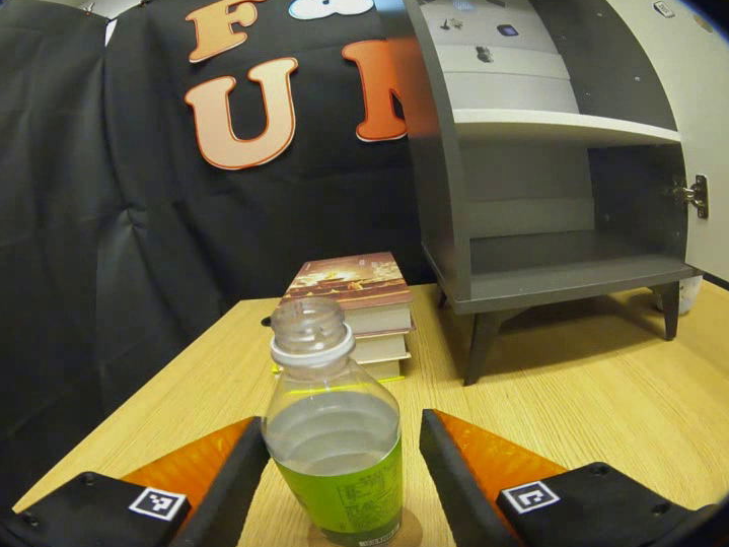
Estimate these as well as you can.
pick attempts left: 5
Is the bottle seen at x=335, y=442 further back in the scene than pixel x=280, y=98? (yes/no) no
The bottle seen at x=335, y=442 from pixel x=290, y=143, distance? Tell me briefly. Approximately 74.2 centimeters.
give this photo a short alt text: a gripper's two fingers on either side of an open plastic bottle on a wooden table.
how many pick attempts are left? 5 attempts
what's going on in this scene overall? a robot or hand-held gripper is reaching around a clear bottle with a green label on a light wooden table. behind it there's a stack of books and a small grey cabinet with its door open. a black cloth with colourful letters hangs at the back.
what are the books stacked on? the wooden table
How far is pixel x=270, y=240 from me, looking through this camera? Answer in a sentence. It's about 77.7 centimeters away.
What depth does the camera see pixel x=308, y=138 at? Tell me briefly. About 69.1 centimeters.
